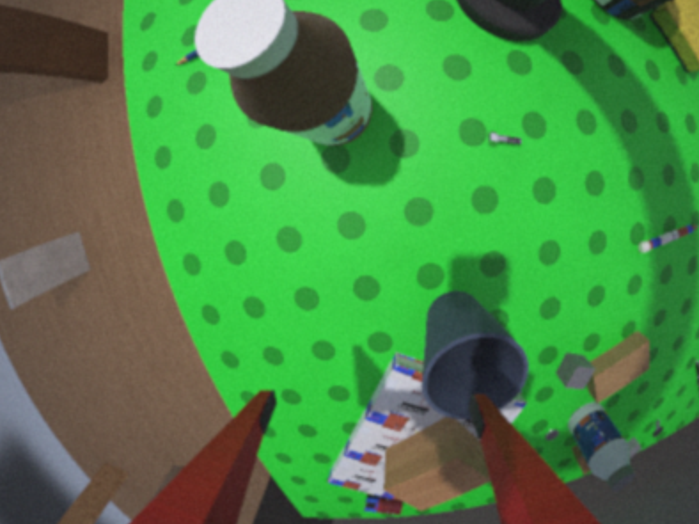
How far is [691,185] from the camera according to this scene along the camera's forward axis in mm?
173

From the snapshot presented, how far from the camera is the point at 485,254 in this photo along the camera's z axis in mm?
233

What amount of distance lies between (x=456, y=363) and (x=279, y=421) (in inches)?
8.54

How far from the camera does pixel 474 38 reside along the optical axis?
0.184 metres

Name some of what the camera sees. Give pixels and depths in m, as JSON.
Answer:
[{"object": "pencil", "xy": [664, 238], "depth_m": 0.189}, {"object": "cup", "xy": [469, 359], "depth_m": 0.226}, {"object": "bottle", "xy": [304, 77], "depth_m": 0.097}, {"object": "block", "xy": [435, 464], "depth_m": 0.219}, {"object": "box", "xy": [620, 366], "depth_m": 0.217}, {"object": "bolt", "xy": [506, 139], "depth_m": 0.198}]

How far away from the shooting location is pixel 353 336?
0.271 m

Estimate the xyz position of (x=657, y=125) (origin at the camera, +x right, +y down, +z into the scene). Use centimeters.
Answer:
(28.7, -13.4, 16.8)

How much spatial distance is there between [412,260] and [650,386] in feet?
1.236

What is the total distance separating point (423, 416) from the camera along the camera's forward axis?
0.874 ft

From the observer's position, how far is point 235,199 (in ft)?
0.819

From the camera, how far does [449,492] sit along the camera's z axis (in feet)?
0.737

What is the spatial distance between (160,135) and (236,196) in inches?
4.19

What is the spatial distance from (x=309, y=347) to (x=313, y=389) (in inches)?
2.07

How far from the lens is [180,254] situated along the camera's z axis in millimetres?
273

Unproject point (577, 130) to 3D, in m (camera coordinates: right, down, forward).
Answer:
(0.185, -0.110, 0.190)
